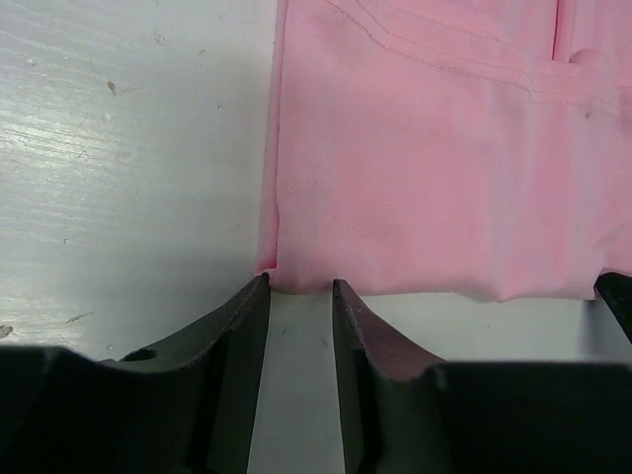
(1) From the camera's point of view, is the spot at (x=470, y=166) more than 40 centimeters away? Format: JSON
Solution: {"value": false}
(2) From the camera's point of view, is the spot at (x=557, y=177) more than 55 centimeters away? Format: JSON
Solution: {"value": false}
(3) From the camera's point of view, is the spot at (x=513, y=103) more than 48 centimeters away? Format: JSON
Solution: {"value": false}
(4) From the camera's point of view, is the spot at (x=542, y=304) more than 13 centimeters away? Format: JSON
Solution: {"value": true}
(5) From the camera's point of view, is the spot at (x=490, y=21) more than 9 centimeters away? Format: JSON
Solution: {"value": true}
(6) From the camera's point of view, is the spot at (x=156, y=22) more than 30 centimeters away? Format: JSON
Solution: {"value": false}
